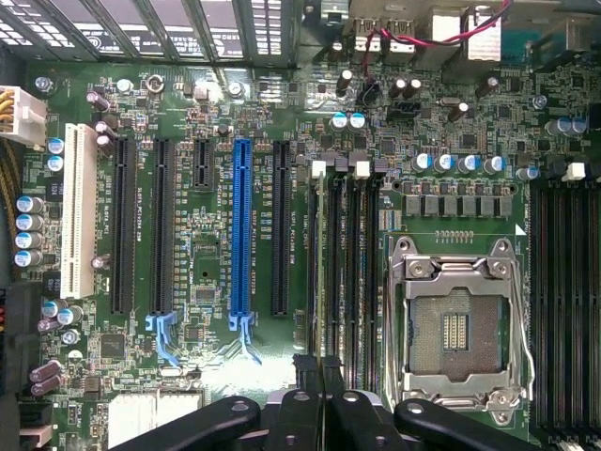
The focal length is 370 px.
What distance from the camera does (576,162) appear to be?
20.7 centimetres

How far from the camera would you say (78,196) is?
0.593 feet

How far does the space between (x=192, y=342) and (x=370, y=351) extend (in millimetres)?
95

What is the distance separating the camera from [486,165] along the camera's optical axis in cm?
20.2

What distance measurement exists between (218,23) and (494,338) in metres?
0.211

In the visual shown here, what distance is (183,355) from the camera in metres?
0.194

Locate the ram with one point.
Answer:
(321,283)

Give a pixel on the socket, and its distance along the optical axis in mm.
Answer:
[455, 329], 199 mm

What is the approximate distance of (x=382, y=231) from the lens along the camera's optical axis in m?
0.201

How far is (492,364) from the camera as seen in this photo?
0.656 feet

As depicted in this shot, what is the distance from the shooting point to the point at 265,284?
19.7 cm

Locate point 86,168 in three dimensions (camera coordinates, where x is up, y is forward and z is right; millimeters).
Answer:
(31, 184, -107)

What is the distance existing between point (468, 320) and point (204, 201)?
0.512 ft

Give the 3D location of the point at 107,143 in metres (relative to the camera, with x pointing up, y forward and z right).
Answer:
(0.043, 0.183, -0.096)

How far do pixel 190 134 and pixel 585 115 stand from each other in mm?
224

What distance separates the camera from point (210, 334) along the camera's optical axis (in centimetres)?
19.5

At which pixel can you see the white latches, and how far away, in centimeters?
(318, 168), 18.2 centimeters

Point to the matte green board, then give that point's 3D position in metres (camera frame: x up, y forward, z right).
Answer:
(211,244), at (-0.008, 0.196, -0.047)
